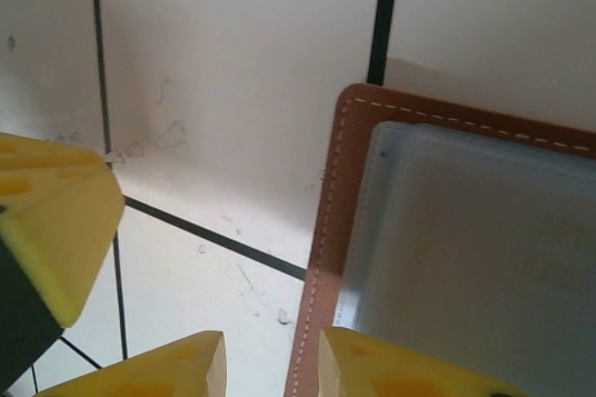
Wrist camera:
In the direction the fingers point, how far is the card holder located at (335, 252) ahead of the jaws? approximately 2.0 cm
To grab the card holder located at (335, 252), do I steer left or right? right
